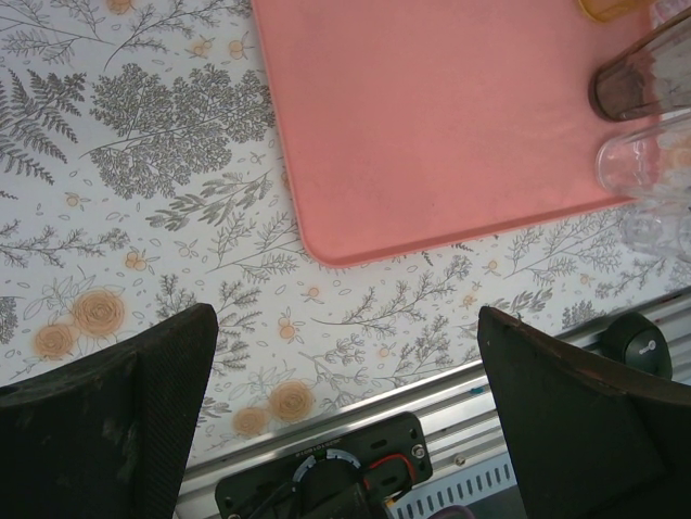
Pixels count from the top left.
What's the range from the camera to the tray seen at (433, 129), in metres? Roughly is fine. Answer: Estimated at 0.39m.
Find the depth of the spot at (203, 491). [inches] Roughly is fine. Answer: 15in from the camera.
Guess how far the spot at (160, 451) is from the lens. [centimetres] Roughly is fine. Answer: It's roughly 10cm from the lens.
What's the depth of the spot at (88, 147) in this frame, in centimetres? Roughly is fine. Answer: It's roughly 34cm from the lens.
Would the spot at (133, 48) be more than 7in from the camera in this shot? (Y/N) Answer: Y
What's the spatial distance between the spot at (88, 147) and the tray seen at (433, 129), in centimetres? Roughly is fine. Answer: Just about 29cm.
